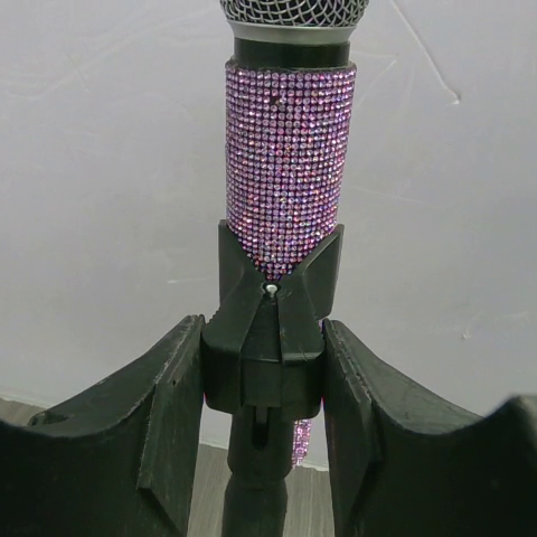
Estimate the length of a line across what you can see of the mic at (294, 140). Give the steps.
Real size ≈ 3.8 cm
Endpoints: (226, 140), (347, 140)
Size in the image = 347 - 226 = 121 px
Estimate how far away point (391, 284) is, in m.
0.363
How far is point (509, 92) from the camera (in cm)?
29.0
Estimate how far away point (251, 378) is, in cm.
12.3
